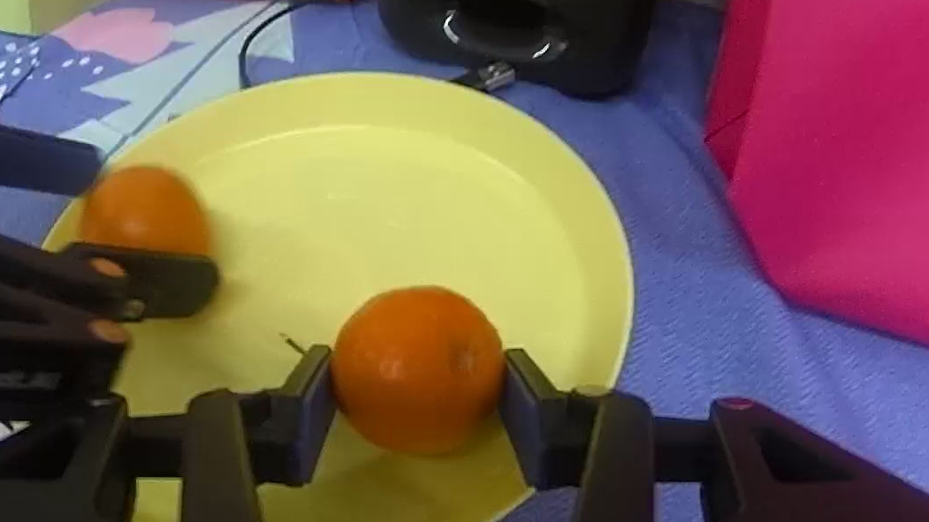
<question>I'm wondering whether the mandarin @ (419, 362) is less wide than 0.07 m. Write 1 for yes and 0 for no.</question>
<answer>1</answer>
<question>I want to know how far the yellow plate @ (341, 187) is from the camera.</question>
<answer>About 0.230 m.</answer>
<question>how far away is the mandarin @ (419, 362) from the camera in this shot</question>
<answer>0.119 m, roughly.</answer>
